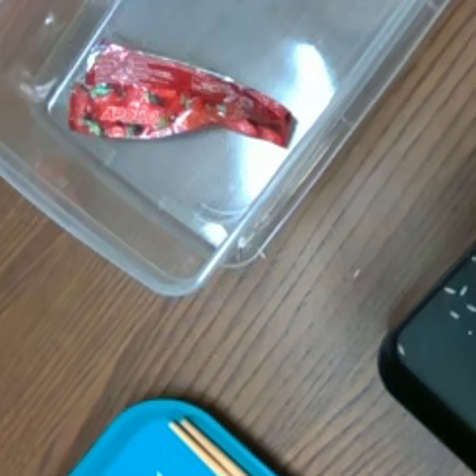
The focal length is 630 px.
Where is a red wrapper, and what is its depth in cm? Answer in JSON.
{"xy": [148, 97], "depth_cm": 37.6}
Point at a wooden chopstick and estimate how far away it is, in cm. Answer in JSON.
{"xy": [219, 465], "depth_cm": 38.7}
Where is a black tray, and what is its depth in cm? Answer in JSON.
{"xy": [440, 378], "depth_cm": 36.8}
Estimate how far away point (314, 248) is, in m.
0.39
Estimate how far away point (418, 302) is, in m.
0.37
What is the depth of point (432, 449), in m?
0.37
